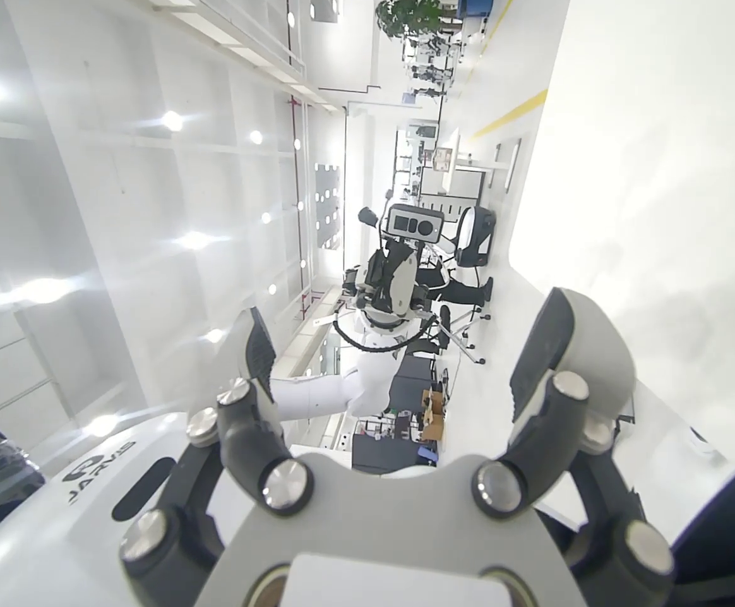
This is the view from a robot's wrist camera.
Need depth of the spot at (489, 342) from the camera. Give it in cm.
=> 280 centimeters
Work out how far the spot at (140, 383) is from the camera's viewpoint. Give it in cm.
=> 490 centimeters
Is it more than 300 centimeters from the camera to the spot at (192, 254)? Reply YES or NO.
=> YES
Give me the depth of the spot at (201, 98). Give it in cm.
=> 517 centimeters
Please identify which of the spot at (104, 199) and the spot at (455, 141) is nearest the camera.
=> the spot at (455, 141)
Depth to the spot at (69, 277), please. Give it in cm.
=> 415 centimeters
